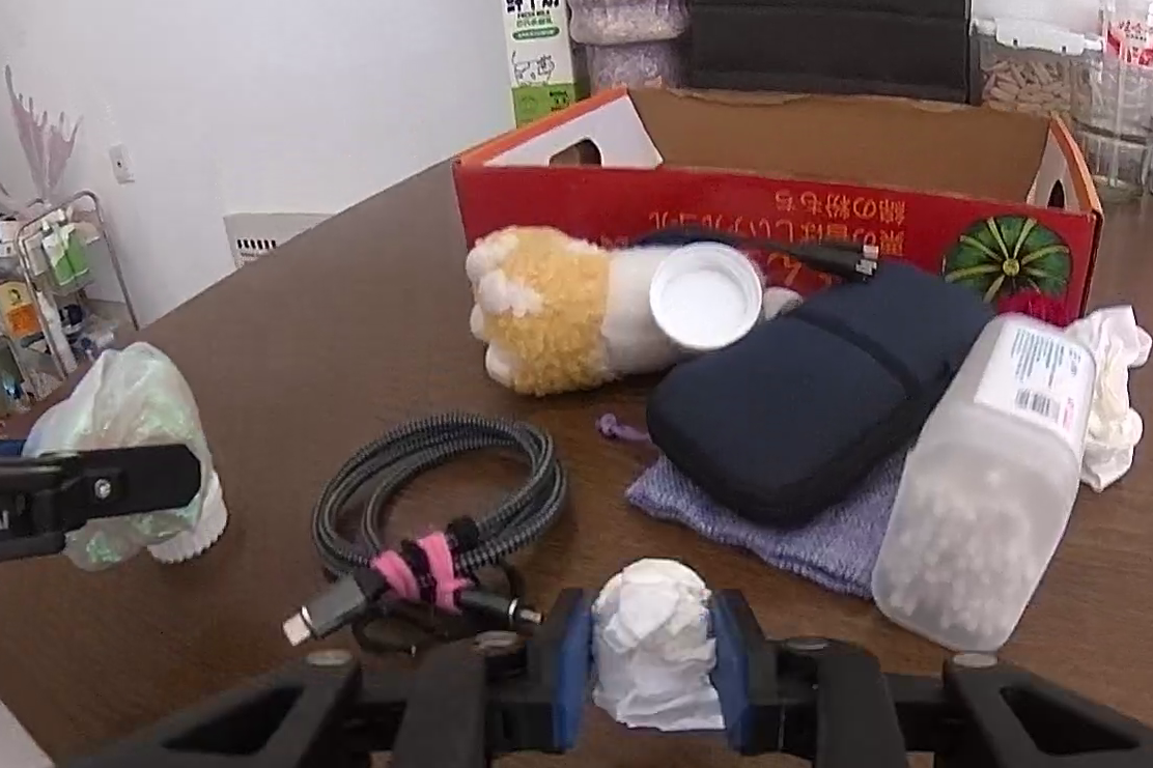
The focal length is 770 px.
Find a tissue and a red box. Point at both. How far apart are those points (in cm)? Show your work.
Tissue: at (651, 633), depth ≈ 13.1 cm
Red box: at (917, 165), depth ≈ 51.3 cm
Difference in the image plane ≈ 29.6 cm
Depth difference = 51.3 - 13.1 = 38.2 cm
Straight-line distance = √(difference in the image plane² + depth difference²) = √(29.6² + 38.2²) = 48.3 cm
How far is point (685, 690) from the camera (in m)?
0.132
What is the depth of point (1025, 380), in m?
0.188
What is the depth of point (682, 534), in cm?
25.0
